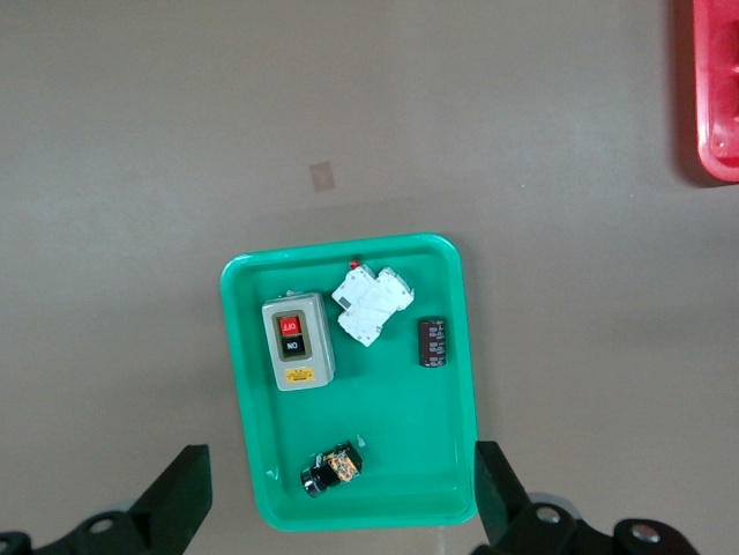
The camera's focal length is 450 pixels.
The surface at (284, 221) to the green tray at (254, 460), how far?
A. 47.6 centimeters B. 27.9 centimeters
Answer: B.
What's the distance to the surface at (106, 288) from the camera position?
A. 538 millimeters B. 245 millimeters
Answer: A.
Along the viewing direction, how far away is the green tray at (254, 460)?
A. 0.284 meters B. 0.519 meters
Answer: B.
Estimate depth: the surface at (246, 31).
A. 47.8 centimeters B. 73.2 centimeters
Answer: A.
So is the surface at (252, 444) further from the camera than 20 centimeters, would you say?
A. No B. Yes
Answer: B.
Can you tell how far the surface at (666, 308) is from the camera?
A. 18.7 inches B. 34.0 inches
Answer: A.
